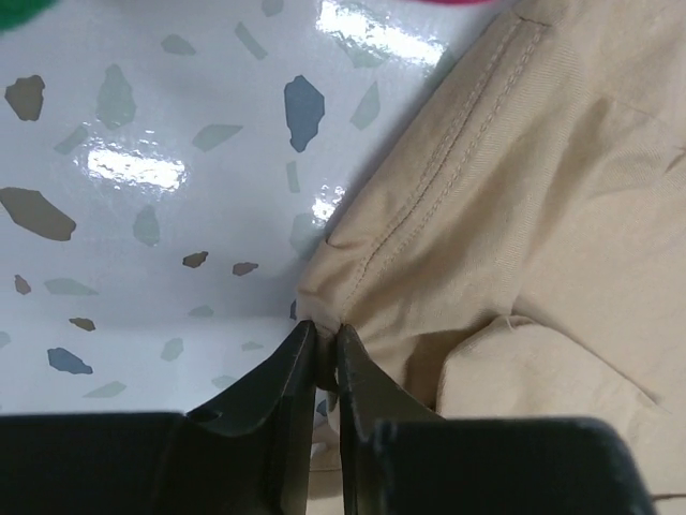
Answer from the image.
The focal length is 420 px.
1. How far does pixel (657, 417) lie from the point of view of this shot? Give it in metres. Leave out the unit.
0.247
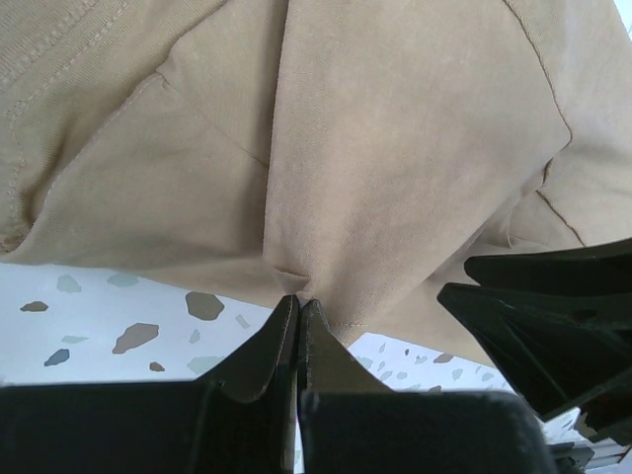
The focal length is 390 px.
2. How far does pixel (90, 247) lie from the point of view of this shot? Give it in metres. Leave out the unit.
0.147
